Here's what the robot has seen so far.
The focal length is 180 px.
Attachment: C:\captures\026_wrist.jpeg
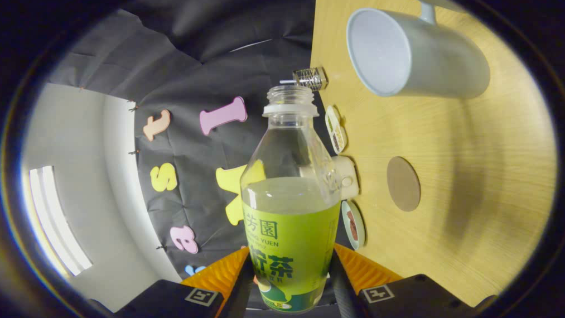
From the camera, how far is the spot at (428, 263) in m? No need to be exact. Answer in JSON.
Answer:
{"answer_m": 0.18}
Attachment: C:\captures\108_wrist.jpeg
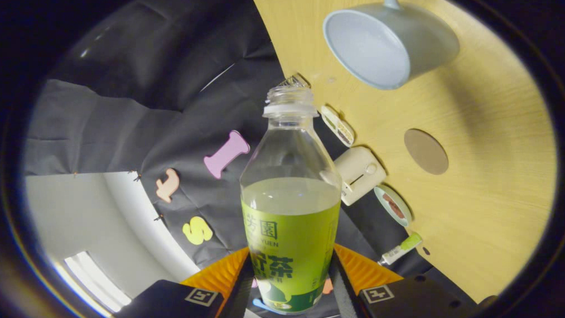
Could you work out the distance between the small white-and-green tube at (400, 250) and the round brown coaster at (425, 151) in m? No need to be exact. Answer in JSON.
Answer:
{"answer_m": 0.46}
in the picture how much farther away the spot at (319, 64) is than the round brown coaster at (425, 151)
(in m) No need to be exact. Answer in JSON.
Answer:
{"answer_m": 0.14}
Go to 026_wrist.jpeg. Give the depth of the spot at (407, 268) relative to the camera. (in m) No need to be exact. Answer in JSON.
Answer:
{"answer_m": 0.25}
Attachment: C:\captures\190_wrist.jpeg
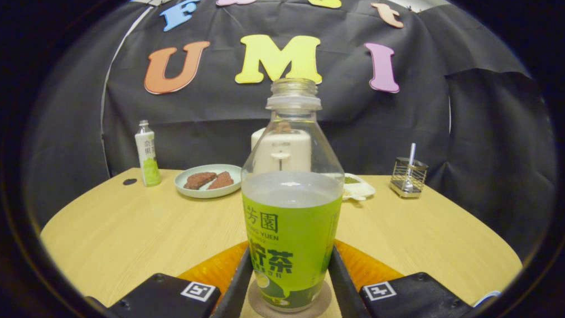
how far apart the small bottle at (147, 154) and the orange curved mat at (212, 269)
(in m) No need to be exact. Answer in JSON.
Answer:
{"answer_m": 0.47}
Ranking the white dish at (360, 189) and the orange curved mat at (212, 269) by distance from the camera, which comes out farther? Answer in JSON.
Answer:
{"answer": "white dish"}
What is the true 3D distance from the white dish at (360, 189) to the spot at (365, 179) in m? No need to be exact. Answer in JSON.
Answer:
{"answer_m": 0.13}
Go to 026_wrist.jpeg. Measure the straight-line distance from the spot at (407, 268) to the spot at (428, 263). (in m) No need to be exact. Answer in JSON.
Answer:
{"answer_m": 0.09}
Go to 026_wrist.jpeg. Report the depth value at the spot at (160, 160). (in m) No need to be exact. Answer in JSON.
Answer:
{"answer_m": 0.98}
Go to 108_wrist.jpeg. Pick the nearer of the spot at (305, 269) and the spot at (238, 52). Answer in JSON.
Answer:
{"answer": "spot at (305, 269)"}
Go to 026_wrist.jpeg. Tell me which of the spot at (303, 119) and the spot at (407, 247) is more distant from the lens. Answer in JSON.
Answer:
{"answer": "spot at (407, 247)"}
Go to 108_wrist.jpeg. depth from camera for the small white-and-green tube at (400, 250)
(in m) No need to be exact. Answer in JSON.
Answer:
{"answer_m": 0.46}
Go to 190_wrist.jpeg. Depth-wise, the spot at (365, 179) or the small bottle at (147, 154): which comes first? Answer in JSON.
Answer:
{"answer": "small bottle at (147, 154)"}
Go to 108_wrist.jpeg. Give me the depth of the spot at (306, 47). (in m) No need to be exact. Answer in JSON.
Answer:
{"answer_m": 0.38}
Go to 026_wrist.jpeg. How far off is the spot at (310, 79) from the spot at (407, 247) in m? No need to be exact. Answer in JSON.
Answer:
{"answer_m": 0.62}
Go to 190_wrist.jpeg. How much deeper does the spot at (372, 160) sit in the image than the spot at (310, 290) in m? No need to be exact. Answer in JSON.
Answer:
{"answer_m": 0.58}
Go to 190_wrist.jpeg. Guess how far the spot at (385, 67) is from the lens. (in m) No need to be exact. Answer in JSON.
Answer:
{"answer_m": 0.59}
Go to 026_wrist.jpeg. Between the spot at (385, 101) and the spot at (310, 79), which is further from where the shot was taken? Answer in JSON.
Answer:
{"answer": "spot at (310, 79)"}
